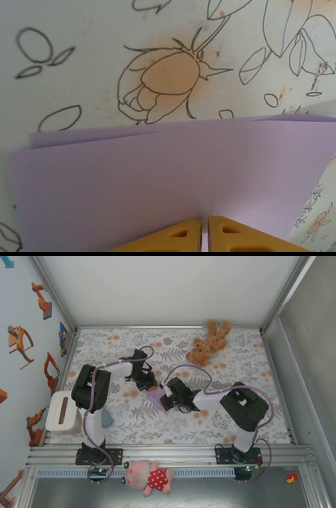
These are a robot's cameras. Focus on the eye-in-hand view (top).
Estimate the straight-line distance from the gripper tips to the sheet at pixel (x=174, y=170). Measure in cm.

3.3 centimeters

